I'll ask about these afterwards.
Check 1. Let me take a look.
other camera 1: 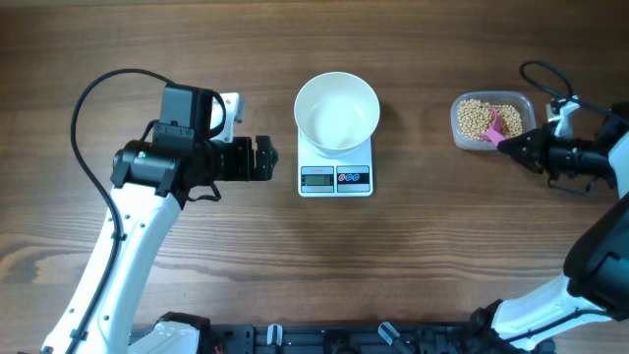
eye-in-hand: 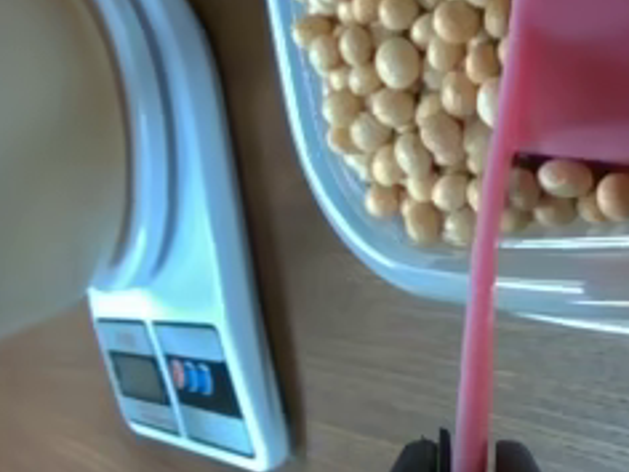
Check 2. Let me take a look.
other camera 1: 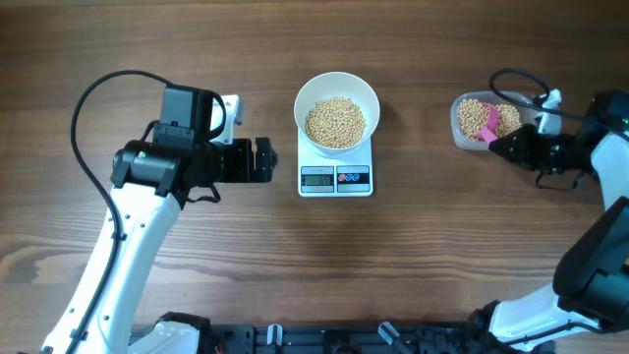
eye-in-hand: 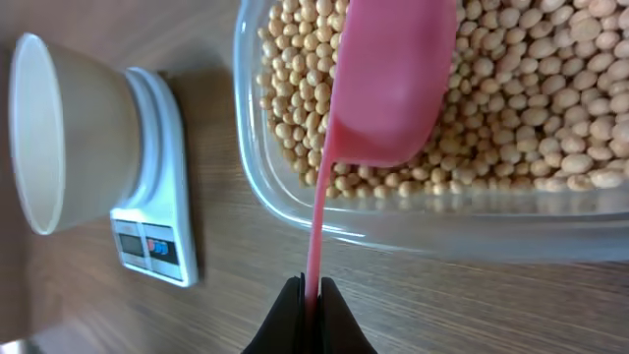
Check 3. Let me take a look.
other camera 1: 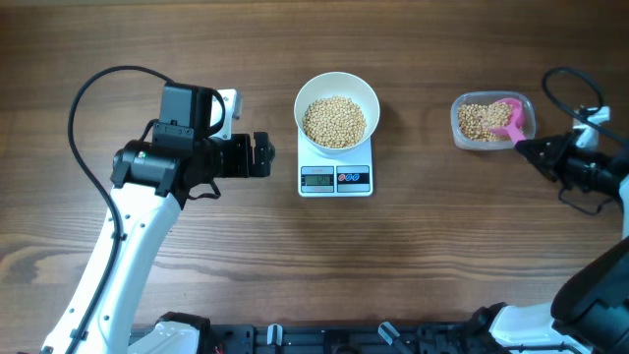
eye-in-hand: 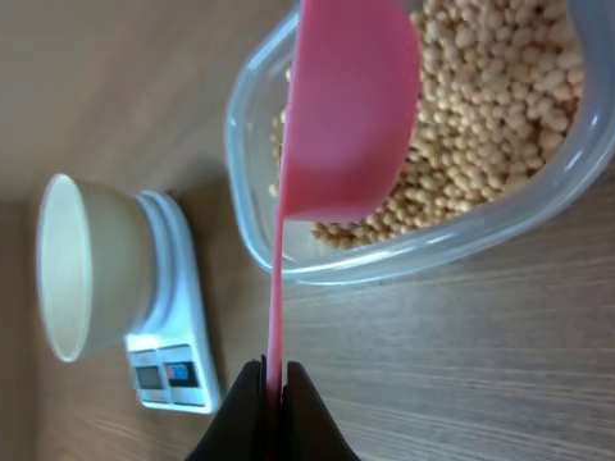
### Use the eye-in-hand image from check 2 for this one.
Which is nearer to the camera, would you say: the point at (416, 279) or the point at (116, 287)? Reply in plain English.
Measured from the camera, the closer of the point at (416, 279) and the point at (116, 287) is the point at (416, 279).

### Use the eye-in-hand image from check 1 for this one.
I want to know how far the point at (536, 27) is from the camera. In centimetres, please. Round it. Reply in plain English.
The distance from the camera to the point at (536, 27) is 10cm.

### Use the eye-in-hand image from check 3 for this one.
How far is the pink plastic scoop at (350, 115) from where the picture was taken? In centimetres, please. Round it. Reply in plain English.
The pink plastic scoop at (350, 115) has a depth from the camera of 10cm.

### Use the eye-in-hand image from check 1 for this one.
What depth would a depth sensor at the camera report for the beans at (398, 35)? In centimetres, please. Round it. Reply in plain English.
The camera sees the beans at (398, 35) at a depth of 14cm.

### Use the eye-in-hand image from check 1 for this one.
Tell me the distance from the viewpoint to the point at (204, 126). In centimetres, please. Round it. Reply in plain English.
Seen from the camera, the point at (204, 126) lies at a depth of 33cm.

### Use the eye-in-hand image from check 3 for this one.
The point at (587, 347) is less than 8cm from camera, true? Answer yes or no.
no

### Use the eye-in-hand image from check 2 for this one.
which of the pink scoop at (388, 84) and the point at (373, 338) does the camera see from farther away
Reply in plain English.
Ranking the pink scoop at (388, 84) and the point at (373, 338) by depth, the farther comes out as the point at (373, 338).

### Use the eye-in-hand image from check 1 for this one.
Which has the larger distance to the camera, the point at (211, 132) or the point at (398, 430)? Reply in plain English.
Depth comparison of the point at (211, 132) and the point at (398, 430): the farther is the point at (211, 132).

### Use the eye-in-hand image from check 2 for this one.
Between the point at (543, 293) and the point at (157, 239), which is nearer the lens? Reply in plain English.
Weighing the point at (157, 239) against the point at (543, 293) for camera distance, the nearer is the point at (543, 293).

